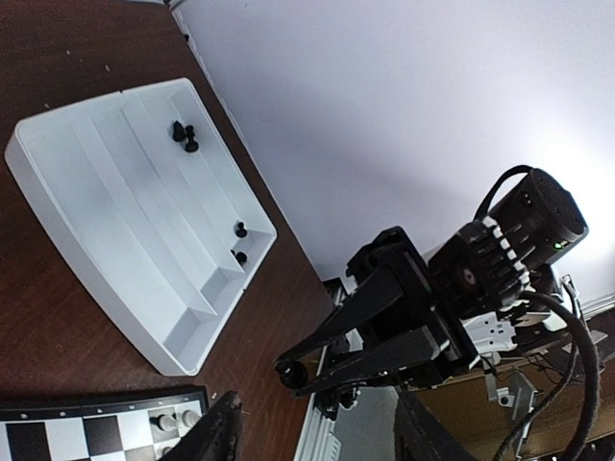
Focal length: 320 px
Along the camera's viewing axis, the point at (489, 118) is 0.500 metres out.
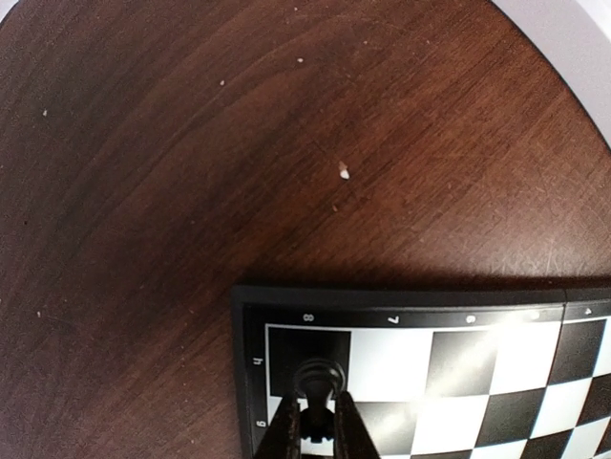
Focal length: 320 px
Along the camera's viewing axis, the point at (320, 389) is 0.097 metres out.
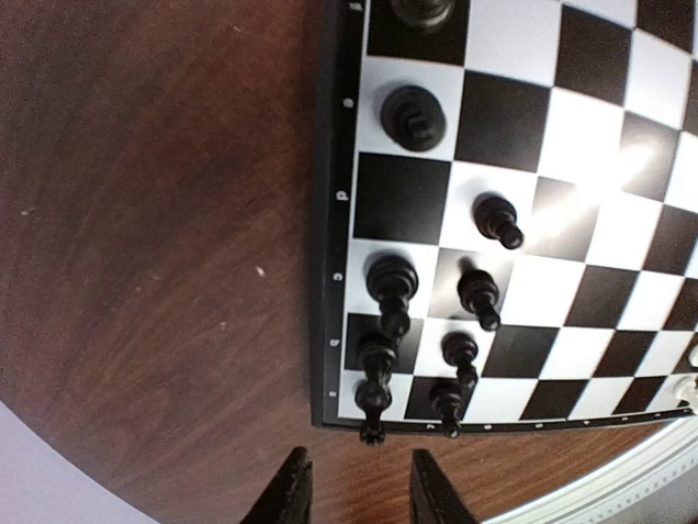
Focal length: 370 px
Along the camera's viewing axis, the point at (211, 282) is 0.165 metres out.
